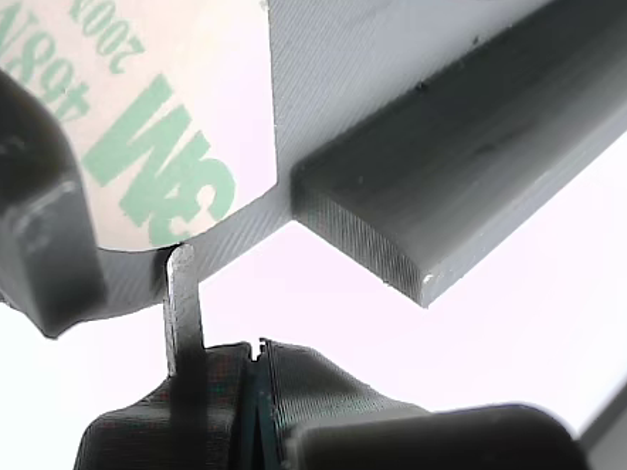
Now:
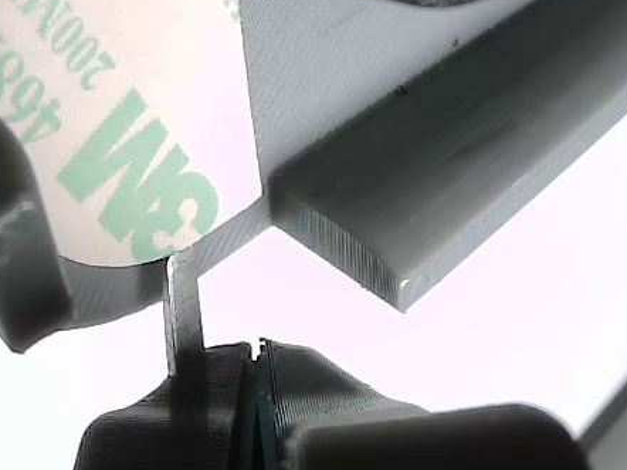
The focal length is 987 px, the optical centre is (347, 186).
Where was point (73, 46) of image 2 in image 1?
[104, 29]
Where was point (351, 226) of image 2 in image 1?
[374, 220]
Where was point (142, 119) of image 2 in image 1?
[167, 105]
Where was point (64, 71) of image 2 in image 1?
[94, 54]
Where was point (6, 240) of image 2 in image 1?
[45, 222]
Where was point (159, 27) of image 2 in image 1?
[190, 14]
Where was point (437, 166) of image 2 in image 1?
[459, 162]
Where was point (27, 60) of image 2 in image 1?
[58, 41]
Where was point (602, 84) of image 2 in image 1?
[620, 84]
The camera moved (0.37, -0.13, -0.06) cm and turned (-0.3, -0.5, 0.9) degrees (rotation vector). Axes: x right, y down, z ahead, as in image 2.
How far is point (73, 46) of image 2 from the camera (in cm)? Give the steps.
Match in image 1: (104, 29)
Lens distortion: too large to triangulate
Depth ≈ 8.3 cm
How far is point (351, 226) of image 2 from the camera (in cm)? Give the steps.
Match in image 1: (374, 220)
Lens distortion: small
Corrected for the turn = (374, 220) rotated by (0.3, 0.5, -0.9) degrees = (383, 214)
Disparity in x = 383 − 351 = 32 px
Pixels from centre = 383 − 347 = 36 px
Depth = (focal length × move right − pixels from centre × move ahead) / disparity = (987 × 0.37 − 36 × (-0.06)) / 32 = (365.19 − (-2.16)) / 32 = 367.35 / 32 = 11.5 cm
